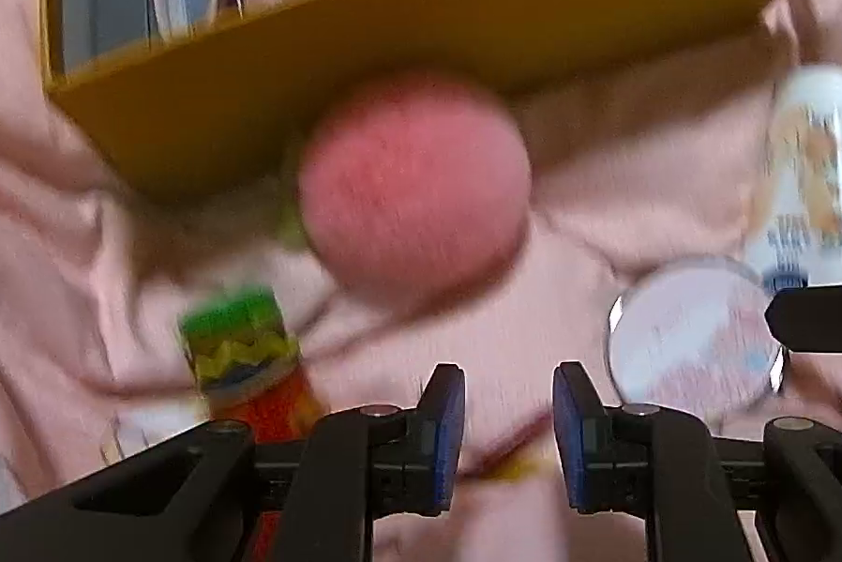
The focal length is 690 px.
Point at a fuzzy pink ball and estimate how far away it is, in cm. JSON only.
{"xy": [416, 189], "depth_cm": 21.3}
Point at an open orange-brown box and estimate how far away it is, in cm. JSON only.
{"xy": [416, 30], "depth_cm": 21.3}
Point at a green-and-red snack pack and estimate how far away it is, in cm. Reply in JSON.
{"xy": [238, 349], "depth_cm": 20.7}
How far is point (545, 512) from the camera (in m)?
0.23
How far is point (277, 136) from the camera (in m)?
0.24
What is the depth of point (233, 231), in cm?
24.6
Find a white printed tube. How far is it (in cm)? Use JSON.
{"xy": [810, 171], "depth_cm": 24.7}
